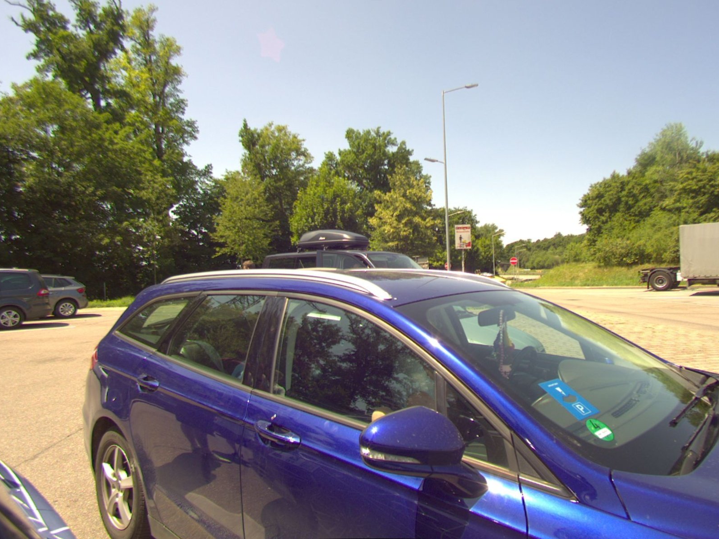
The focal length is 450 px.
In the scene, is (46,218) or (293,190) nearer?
(46,218)

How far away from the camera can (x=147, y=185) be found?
25.9 metres

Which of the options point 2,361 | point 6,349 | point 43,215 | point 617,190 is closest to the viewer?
point 2,361

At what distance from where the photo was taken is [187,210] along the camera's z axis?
40.7 metres

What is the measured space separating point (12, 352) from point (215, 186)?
1380 inches

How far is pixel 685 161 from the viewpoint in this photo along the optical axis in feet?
136

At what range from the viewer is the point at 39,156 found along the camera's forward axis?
28950 millimetres

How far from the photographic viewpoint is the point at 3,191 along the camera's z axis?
23.0 m

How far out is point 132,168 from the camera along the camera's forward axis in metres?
31.9

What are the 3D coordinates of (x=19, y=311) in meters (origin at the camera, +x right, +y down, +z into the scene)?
(-9.79, 1.19, 13.41)

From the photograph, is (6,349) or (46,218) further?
(46,218)

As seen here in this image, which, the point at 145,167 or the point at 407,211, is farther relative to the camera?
the point at 145,167

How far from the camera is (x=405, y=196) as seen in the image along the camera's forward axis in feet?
80.3

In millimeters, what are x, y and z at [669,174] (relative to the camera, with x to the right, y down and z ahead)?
(30220, -8986, 42318)

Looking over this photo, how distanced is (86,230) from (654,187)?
165 feet

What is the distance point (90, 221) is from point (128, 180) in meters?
3.71

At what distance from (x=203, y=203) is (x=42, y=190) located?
1681 centimetres

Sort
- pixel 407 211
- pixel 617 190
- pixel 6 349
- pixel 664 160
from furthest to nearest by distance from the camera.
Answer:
1. pixel 617 190
2. pixel 664 160
3. pixel 407 211
4. pixel 6 349

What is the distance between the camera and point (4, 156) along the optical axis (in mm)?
26101

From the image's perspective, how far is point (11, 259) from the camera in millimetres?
24430

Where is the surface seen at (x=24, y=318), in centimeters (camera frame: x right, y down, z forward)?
(-983, 140, 1364)

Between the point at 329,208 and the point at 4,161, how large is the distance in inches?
787

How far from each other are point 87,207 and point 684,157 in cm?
4913
